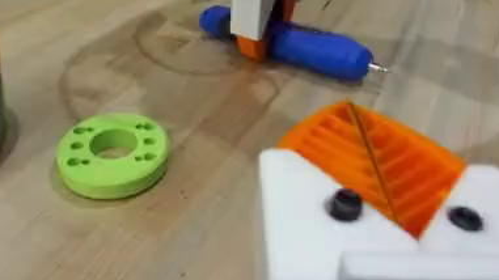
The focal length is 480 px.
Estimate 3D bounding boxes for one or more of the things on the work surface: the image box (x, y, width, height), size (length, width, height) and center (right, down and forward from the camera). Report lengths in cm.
- green plastic ring: [56, 114, 113, 85]; [8.4, 7.7, 2.1]; [-10.9, 1.6, 38.6] cm

